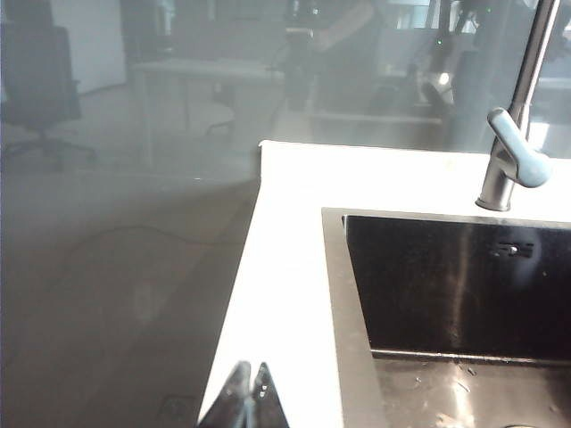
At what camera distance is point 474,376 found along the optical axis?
0.540 metres

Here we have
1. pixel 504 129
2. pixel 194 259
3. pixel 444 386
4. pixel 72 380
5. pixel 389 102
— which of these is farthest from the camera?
pixel 72 380

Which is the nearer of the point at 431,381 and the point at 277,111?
the point at 431,381

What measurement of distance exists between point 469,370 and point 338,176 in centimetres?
32.6

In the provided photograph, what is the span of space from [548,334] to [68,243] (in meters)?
0.745

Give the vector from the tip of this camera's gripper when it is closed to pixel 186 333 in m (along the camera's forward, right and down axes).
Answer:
(0.660, -0.188, 0.182)

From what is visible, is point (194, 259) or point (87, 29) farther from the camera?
point (194, 259)

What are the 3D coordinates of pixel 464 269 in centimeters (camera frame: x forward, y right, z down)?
(52.7, 22.2, 7.1)

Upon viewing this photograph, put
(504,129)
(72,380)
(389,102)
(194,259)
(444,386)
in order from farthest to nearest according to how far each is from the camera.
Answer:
(72,380)
(194,259)
(389,102)
(444,386)
(504,129)

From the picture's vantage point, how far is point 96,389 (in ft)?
2.643

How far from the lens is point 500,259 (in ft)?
1.711

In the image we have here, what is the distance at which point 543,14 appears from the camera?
474mm

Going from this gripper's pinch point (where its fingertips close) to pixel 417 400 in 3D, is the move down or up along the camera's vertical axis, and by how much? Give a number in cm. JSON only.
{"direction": "down", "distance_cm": 19.0}

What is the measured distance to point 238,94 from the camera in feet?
1.933

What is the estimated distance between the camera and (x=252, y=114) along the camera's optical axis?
0.601m

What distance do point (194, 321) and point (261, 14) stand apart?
52.4 cm

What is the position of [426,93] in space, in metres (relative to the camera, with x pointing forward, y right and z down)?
(0.587, 0.193, -0.176)

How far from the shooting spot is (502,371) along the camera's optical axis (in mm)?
552

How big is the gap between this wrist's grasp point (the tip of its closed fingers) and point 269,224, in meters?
0.365

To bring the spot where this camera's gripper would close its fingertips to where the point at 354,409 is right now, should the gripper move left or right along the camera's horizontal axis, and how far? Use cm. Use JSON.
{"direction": "right", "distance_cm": 4.2}

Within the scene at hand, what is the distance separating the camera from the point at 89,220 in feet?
2.177

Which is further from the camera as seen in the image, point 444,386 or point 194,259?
point 194,259

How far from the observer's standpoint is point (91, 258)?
690 mm

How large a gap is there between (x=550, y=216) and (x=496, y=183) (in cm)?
8.6

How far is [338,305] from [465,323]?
0.324 meters

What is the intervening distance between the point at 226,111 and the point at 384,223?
0.285 metres

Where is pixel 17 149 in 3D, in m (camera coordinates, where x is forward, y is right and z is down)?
(0.618, -0.419, -0.100)
